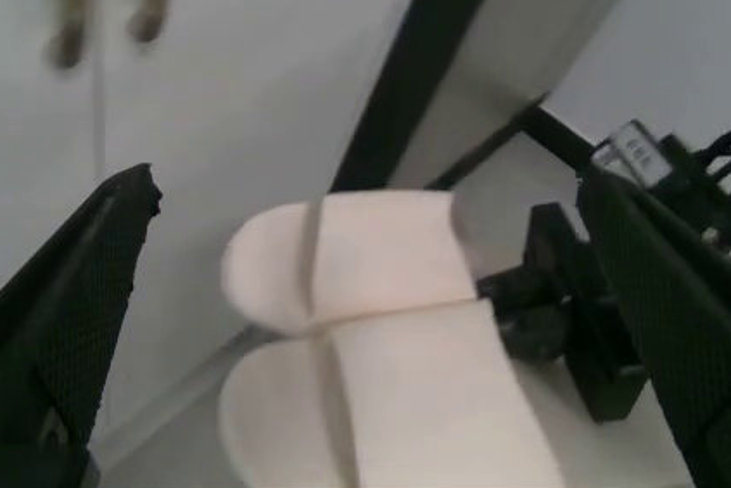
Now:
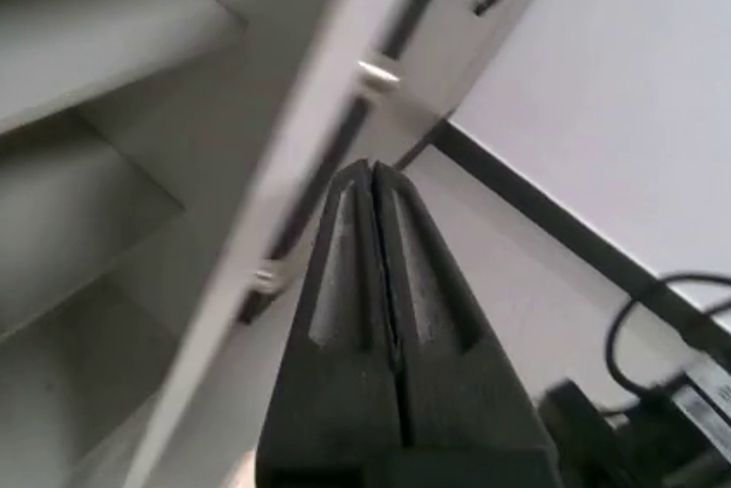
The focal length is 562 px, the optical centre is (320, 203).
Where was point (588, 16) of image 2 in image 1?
out of view
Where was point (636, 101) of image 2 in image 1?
out of view
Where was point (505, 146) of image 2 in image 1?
[600, 130]
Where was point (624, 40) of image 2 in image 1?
out of view
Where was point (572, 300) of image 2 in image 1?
hidden
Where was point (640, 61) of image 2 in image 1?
out of view
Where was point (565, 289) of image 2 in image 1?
hidden
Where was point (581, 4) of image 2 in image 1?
out of view
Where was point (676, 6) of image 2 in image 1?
out of view
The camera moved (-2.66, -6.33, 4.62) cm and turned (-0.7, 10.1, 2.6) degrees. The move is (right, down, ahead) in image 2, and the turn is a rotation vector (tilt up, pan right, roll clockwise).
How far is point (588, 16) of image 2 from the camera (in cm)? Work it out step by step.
In image 1: out of view, so can't triangulate
Depth by eye ≈ 93.5 cm
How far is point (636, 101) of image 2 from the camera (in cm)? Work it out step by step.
In image 1: out of view, so can't triangulate
Depth by eye ≈ 96.0 cm
